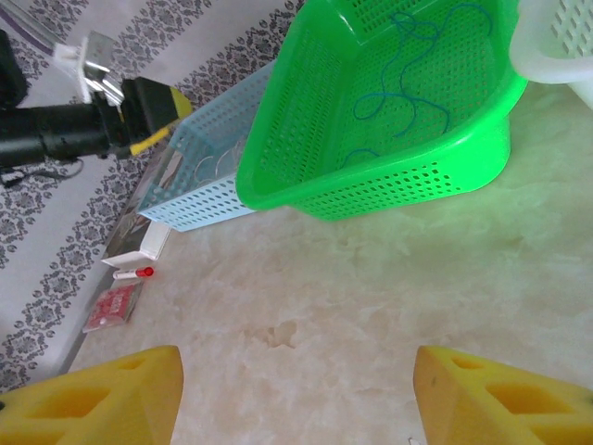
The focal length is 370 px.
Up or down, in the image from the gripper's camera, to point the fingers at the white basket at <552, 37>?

Up.

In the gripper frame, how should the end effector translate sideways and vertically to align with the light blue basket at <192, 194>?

Left by 0.137 metres and down by 0.099 metres.

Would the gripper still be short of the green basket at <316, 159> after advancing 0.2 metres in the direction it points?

Yep.

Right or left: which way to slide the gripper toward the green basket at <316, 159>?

Right.

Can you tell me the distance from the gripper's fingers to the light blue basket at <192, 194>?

0.419 metres.

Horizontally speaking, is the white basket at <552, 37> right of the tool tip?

Yep.

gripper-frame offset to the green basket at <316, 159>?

Right by 0.024 metres, down by 0.045 metres and forward by 0.357 metres.

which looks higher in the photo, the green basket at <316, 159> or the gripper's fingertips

The green basket at <316, 159>.

